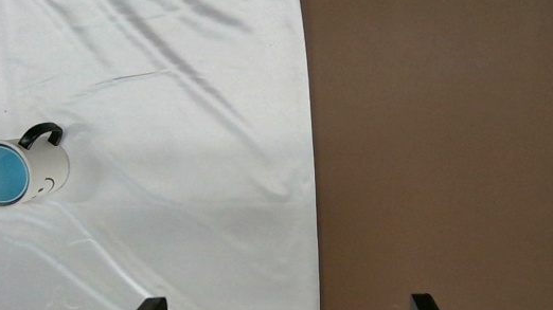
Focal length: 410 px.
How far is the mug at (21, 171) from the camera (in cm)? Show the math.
Physical size ~ 7.9 cm
Opposite edges: (12, 141), (31, 199)
Size in the image = sqrt((31 - 12)**2 + (199 - 141)**2) = 61 px
Distance from the camera = focal length * physical size / size in the image = 410 * 7.9 / 61 = 53.1 cm
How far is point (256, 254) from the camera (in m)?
0.581
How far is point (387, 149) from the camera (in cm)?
56.2
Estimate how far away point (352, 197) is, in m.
0.576
